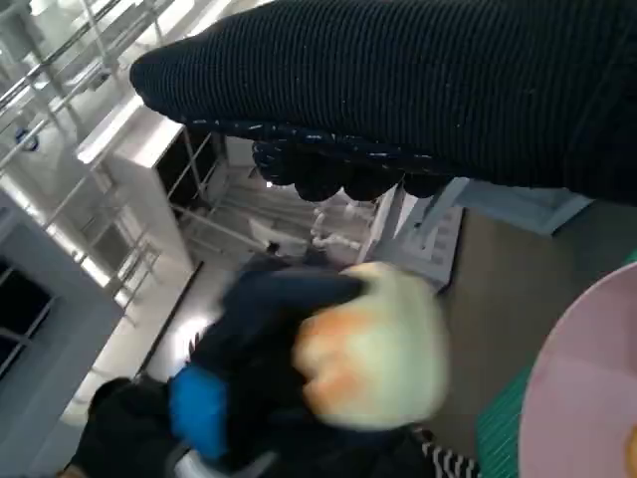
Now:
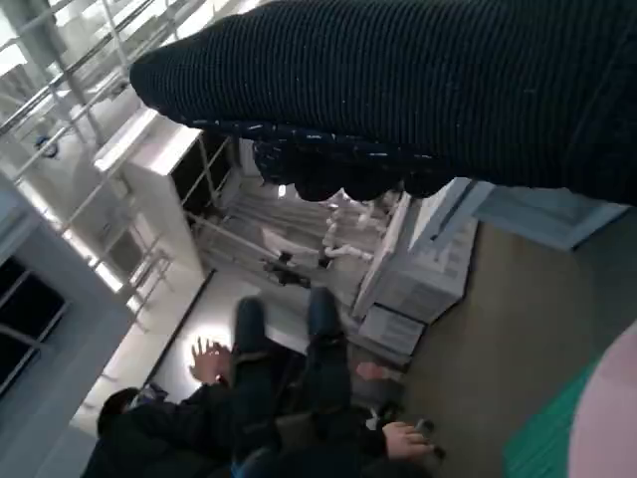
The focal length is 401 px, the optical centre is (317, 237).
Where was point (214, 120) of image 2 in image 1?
on the gripper
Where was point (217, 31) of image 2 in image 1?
on the gripper
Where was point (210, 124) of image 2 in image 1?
on the gripper
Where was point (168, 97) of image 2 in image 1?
on the gripper
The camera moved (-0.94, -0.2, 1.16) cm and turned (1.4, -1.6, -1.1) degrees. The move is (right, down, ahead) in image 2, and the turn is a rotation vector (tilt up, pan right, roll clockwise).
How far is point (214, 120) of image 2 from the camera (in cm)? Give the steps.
Same point in image 1: it moves with the camera, so can't triangulate
Estimated depth ≈ 8.4 cm
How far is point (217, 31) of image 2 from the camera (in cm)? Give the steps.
Same point in image 1: it moves with the camera, so can't triangulate
Estimated depth ≈ 8.0 cm
